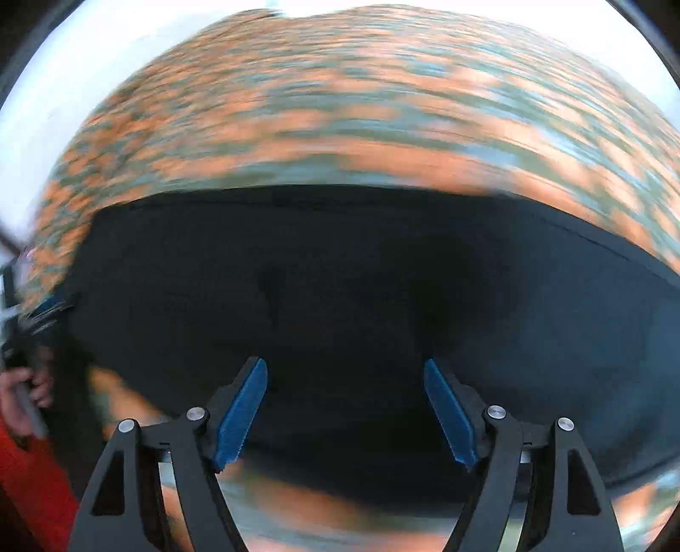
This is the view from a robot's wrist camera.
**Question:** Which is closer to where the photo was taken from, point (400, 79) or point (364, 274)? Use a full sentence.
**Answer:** Depth-wise, of point (400, 79) and point (364, 274), the nearer is point (364, 274).

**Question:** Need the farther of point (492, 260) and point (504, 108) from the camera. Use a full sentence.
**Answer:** Between point (504, 108) and point (492, 260), the one that lies farther from the camera is point (504, 108).

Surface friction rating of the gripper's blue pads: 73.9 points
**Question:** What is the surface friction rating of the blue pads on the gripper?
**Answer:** The blue pads have a surface friction rating of 73.9 points.

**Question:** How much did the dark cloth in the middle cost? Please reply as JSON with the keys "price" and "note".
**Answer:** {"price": null, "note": "The photo doesn't show what the cloth cost."}

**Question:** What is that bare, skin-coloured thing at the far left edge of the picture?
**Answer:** A person's hand

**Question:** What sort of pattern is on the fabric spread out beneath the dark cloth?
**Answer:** Mottled orange and grey-green patches

